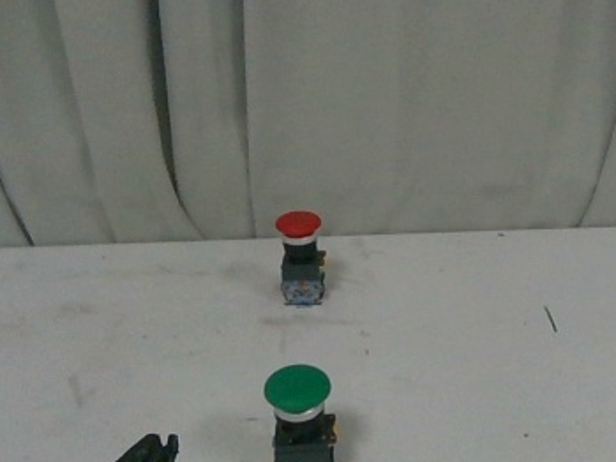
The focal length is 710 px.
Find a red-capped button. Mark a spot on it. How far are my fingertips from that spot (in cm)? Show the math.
Where the fingertips would meet: pixel (427, 437), depth ≈ 10.0 cm
Red-capped button: pixel (302, 223), depth ≈ 58.5 cm
Forward = object depth − fingertip depth = 58.5 − 10.0 = 48.5 cm
Right of the fingertips ≈ -6.5 cm
Down from the fingertips ≈ -7.0 cm
Distance = √(forward² + right² + down²) = √(48.5² + (-6.5)² + (-7.0)²) = 49.4 cm
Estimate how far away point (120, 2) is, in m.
0.559
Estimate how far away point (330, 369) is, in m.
0.536
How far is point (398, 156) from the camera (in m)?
0.663
